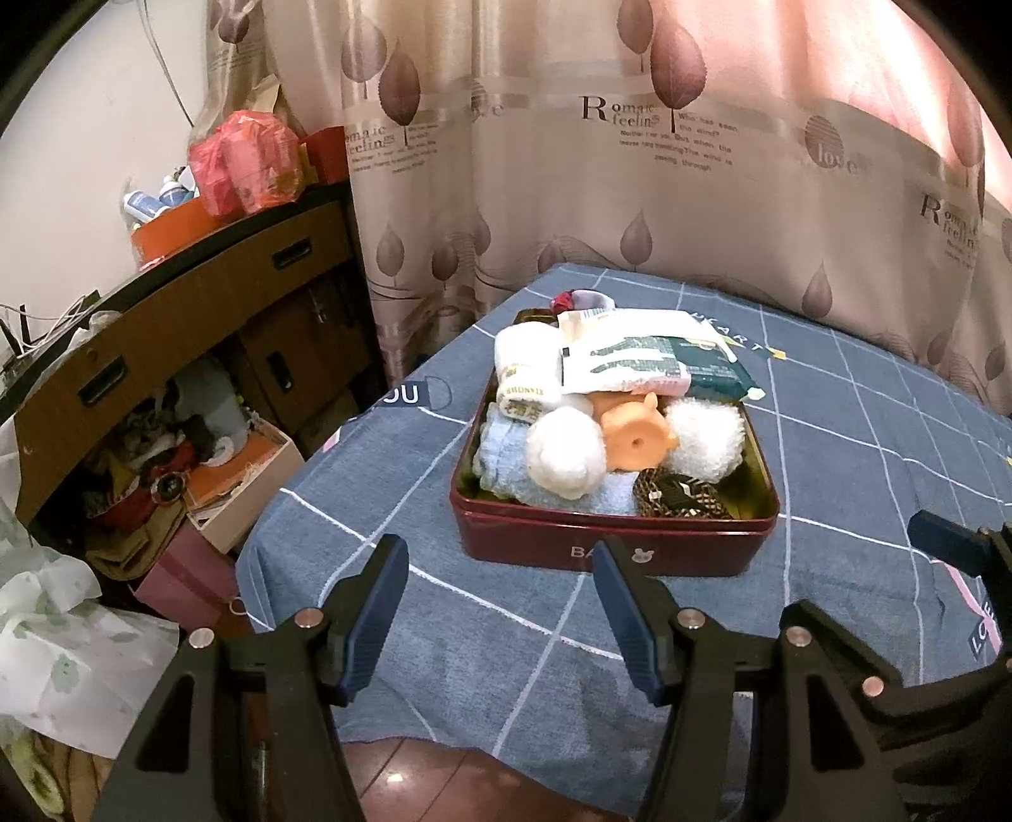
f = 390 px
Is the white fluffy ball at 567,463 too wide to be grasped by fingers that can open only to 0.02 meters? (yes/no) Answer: yes
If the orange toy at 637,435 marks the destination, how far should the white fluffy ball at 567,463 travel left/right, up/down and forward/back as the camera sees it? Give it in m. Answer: 0.046 meters to the right, then 0.014 meters up, then 0.027 meters forward
